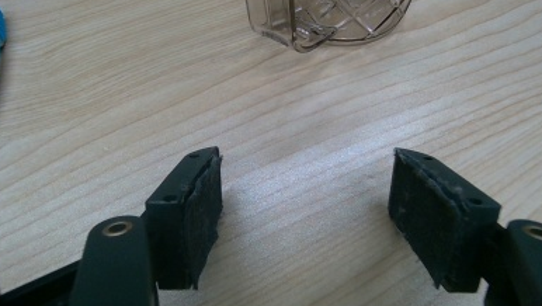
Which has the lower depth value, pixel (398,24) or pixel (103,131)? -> Pixel (103,131).
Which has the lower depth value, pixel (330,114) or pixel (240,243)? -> Pixel (240,243).
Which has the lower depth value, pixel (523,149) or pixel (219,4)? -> Pixel (523,149).
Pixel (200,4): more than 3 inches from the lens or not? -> Yes.
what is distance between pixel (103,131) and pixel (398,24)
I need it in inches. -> 5.8 inches.
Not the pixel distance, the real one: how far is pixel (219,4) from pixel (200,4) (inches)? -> 0.4 inches.
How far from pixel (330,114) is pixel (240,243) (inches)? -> 2.5 inches.
